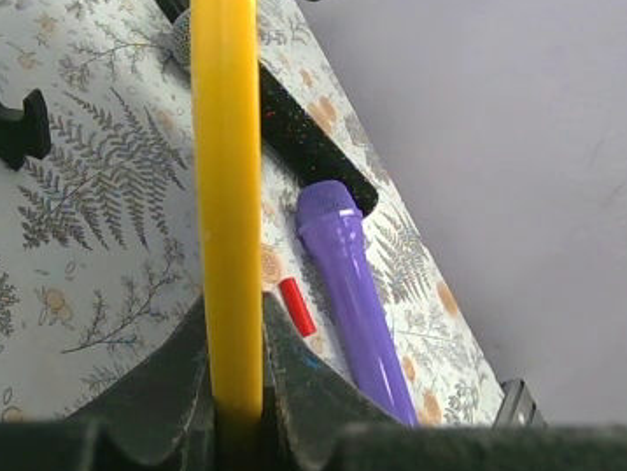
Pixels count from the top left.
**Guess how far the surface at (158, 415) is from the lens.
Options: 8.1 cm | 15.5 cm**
8.1 cm

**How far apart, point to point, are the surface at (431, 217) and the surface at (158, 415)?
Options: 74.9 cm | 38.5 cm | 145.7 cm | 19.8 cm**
74.9 cm

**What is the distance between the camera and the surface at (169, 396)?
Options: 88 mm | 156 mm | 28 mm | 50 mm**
88 mm

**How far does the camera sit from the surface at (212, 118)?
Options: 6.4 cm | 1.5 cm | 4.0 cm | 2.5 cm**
6.4 cm

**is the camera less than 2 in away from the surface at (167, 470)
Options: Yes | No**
No

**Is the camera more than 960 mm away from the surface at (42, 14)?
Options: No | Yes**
No

